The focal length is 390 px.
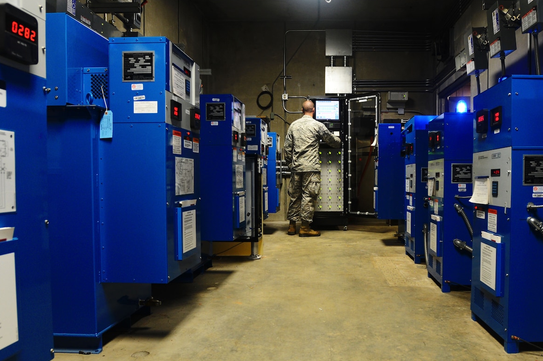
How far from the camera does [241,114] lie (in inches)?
167

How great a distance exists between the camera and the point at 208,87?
8449 mm

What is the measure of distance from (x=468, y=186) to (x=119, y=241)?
2766 millimetres

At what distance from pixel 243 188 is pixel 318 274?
4.11 ft

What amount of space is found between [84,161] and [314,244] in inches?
157

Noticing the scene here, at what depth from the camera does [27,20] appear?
1.39m

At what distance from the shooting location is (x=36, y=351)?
1450mm

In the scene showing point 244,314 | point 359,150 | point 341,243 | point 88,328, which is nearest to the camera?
point 88,328

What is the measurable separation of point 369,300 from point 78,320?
217cm

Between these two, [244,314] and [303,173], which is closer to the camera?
[244,314]

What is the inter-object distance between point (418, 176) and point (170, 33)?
4.60 m

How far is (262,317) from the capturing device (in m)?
2.99

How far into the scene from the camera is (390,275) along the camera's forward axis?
4045 mm

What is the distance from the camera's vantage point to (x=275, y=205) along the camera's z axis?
277 inches

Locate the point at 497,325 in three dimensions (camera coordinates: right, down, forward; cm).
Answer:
(148, 95, 235)

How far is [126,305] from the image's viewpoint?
2828 mm

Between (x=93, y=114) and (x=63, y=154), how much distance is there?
0.30m

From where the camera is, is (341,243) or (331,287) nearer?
(331,287)

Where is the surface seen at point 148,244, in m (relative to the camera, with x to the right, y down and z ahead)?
(-0.74, 0.41, 2.52)

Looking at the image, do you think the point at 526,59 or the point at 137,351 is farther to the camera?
the point at 526,59

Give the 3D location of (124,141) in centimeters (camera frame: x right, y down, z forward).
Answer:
(-87, -23, 253)

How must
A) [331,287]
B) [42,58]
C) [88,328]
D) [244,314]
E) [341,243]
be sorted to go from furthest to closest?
[341,243] > [331,287] > [244,314] > [88,328] > [42,58]

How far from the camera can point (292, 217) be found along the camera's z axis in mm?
7048
